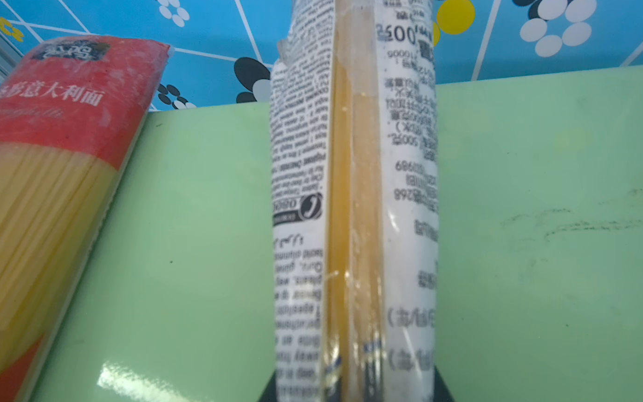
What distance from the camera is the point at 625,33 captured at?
0.773 feet

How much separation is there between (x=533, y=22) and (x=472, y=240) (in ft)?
0.75

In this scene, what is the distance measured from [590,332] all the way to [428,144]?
10.0cm

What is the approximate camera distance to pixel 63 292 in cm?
14.1

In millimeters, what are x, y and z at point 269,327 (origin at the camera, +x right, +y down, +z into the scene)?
(-21, 48, 134)

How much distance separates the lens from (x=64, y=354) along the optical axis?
0.14 metres

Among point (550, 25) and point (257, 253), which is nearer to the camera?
point (257, 253)

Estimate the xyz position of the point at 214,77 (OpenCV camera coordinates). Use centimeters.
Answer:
(-14.5, -15.9, 42.9)

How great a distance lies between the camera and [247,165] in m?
0.18

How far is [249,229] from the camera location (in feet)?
0.52

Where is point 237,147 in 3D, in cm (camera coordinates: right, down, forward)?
(-4.8, -3.0, 18.4)

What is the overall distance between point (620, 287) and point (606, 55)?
243mm

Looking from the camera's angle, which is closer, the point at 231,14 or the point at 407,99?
the point at 407,99

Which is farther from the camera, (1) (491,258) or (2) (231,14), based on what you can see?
(2) (231,14)

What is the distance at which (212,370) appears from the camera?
0.13 m

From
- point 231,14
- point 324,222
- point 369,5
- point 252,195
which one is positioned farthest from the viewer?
point 231,14

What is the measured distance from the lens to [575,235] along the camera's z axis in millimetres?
132

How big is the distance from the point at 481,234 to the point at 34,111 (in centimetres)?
22.9

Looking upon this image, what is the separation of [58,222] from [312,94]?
0.428 feet

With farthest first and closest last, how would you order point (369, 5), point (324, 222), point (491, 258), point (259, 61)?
point (259, 61), point (491, 258), point (369, 5), point (324, 222)

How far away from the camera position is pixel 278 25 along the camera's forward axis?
1.097 feet

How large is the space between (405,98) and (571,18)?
0.883 ft

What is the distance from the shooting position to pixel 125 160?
179 mm
